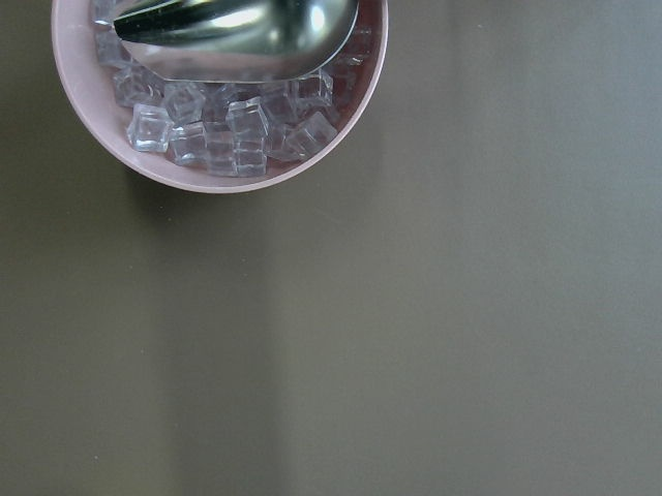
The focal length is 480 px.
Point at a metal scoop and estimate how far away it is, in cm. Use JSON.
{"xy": [191, 40], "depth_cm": 29.1}
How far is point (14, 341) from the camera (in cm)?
38.9
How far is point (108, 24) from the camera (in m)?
0.31
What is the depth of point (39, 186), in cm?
38.5
